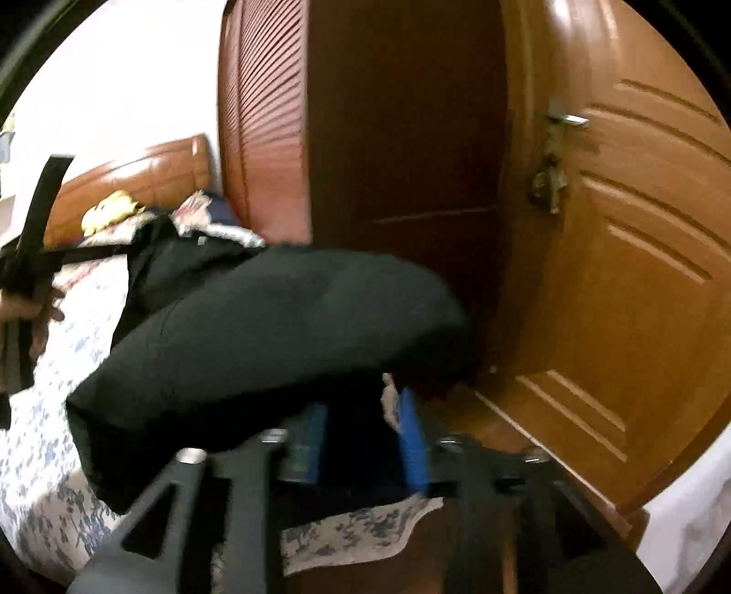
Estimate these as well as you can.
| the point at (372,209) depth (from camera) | 0.6 m |
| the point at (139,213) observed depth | 1.3 m |
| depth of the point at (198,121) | 1.5 m |
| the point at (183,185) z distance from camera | 1.6 m |
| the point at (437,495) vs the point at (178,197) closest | the point at (437,495) |
